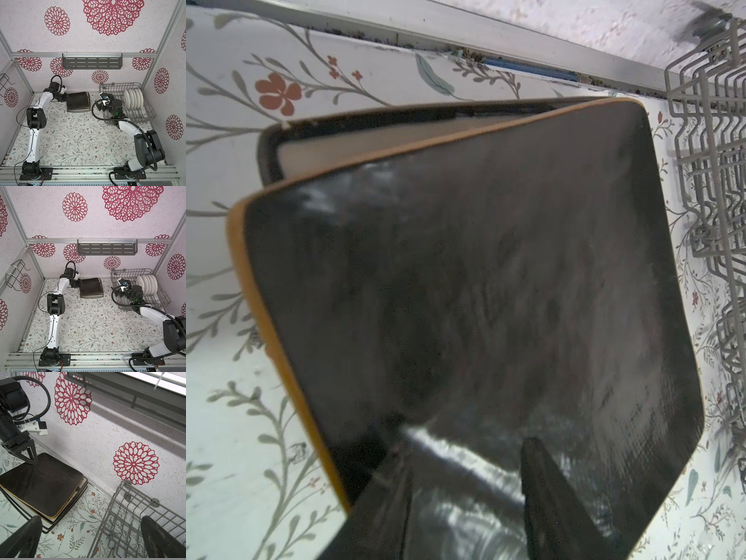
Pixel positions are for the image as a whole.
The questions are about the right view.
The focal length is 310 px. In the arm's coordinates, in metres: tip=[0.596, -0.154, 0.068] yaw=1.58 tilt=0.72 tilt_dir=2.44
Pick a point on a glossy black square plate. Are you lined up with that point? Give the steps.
Glossy black square plate: at (462, 271)
Going straight down, the gripper lands at: (449, 441)
Offset right in the picture ≈ 0.003 m
Offset up in the picture ≈ 0.053 m
Picture right, in the arm's axes = (cos(yaw), sin(yaw)) = (cos(1.58), sin(1.58)) = (-0.009, 1.000)
Picture up, in the arm's axes = (-sin(yaw), cos(yaw)) = (-1.000, -0.009)
Move = offset right × picture right + offset up × picture up = 0.003 × (-0.009, 1.000) + 0.053 × (-1.000, -0.009) = (-0.053, 0.003) m
New position = tip + move = (0.596, -0.154) + (-0.053, 0.003) = (0.543, -0.151) m
Length of the move = √((-0.053)² + 0.003²) = 0.053 m
Lined up (within 0.02 m)? 0.053 ≥ 0.02, so no
